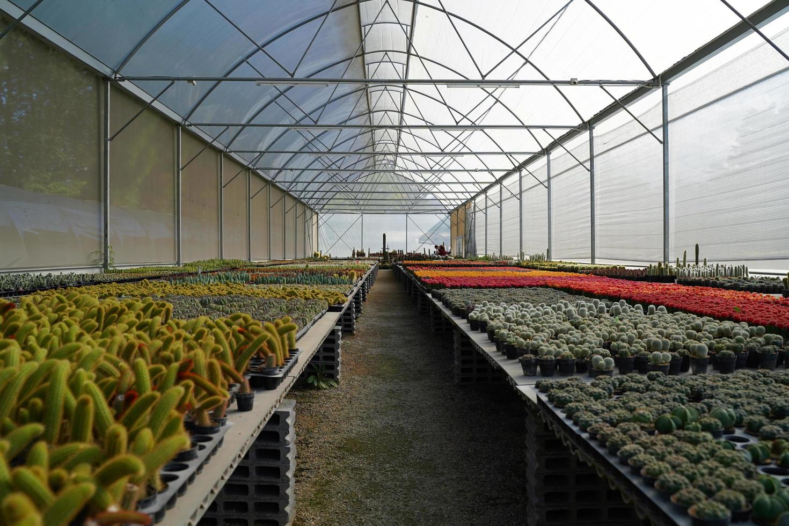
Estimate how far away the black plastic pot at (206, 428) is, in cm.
168.1
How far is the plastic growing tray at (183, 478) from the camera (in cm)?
140.2
